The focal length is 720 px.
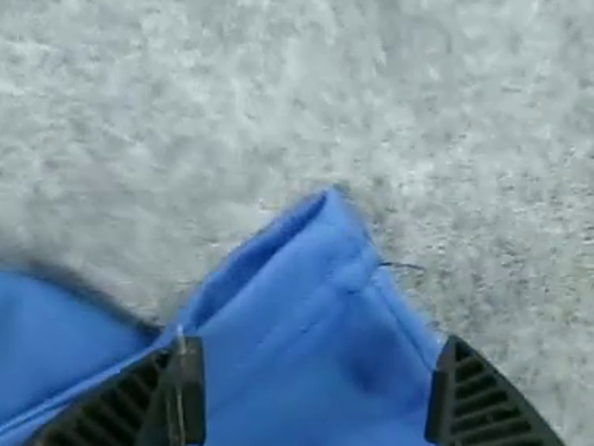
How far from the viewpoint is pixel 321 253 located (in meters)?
0.15

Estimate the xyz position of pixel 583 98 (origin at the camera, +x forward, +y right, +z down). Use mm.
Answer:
(146, 55, -24)

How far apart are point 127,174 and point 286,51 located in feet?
0.14

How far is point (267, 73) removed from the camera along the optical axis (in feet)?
0.46

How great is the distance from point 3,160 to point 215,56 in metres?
0.05

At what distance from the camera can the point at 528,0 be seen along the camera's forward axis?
0.447 ft

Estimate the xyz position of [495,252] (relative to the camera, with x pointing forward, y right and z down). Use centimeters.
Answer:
(16.1, 4.3, 0.6)

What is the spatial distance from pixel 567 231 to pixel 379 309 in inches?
1.71

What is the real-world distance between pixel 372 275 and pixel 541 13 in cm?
5.9

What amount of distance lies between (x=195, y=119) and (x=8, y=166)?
4.1cm

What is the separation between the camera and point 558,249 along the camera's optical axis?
0.527 ft

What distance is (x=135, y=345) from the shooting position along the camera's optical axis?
0.16 meters

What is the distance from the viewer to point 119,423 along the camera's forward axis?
0.11m

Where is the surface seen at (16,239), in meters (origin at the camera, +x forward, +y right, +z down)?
(0.155, -0.062, 0.004)

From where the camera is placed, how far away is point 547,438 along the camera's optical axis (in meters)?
0.10

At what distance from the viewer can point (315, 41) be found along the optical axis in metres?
0.14

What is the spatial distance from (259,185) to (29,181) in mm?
49

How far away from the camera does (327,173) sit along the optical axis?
15.0 cm
